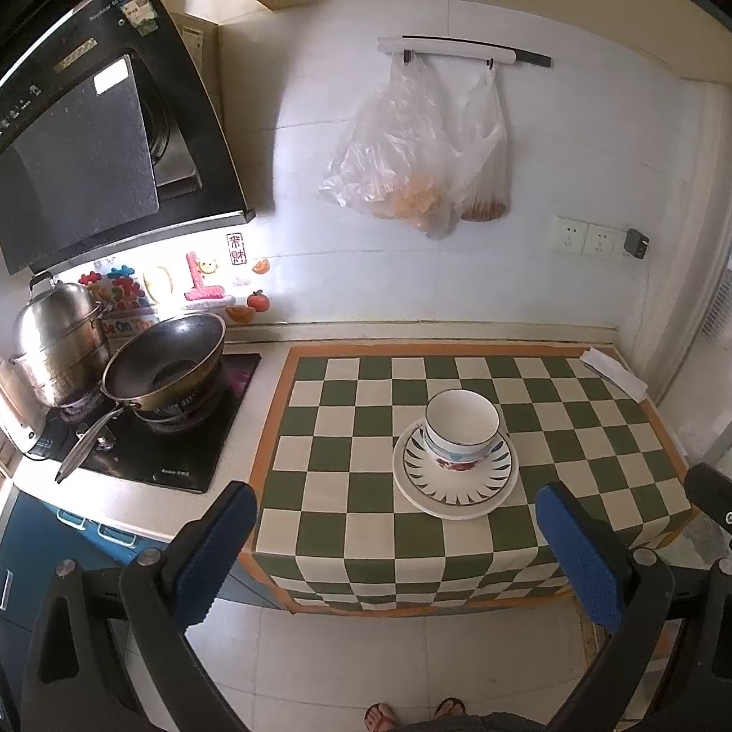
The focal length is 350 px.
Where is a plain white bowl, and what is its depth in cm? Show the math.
Pixel: (462, 420)
Edges: (426, 412), (492, 441)
Size in pixels = √((492 - 426)² + (441 - 412)²) = 72 px
True size ≈ 10.9 cm
Depth = focal length × true size / size in pixels = 350 × 10.9 / 72 = 53.0 cm
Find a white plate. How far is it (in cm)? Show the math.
Pixel: (468, 494)
Edges: (392, 462), (516, 482)
Size in pixels = √((516 - 392)² + (482 - 462)²) = 126 px
True size ≈ 20.5 cm
Depth = focal length × true size / size in pixels = 350 × 20.5 / 126 = 56.9 cm
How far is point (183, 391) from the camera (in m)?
0.562
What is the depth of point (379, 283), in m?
0.793
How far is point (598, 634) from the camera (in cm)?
84.1
